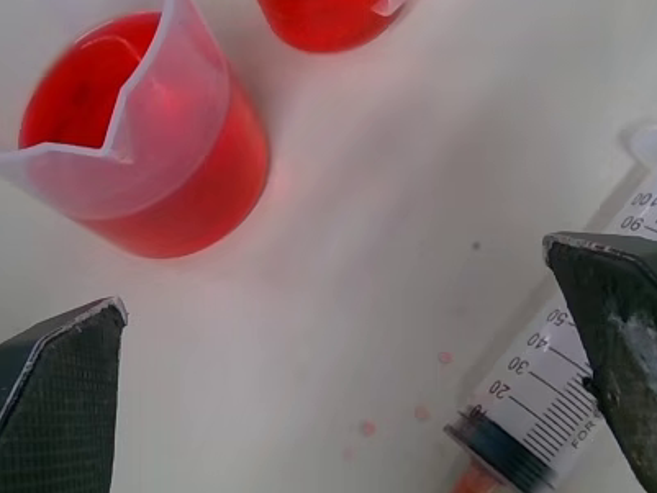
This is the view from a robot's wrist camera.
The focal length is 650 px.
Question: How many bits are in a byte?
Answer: Eight bits

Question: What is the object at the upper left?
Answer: It is a translucent plastic beaker with red liquid in it.

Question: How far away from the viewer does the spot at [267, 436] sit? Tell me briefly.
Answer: Depth: 22.2 centimeters.

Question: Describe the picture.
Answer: Two dark gripper fingers reach over a whitish surface with containers of red liquid, a large syringe and a few reddish spots.

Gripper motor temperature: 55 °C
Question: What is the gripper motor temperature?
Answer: 55 °C

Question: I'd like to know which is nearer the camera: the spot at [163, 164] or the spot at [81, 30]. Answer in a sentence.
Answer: Pretty sure it's the spot at [163, 164].

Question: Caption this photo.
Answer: Robot gripper above lab supplies

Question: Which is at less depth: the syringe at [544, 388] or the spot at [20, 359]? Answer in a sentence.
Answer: It looks like the spot at [20, 359] is nearer.

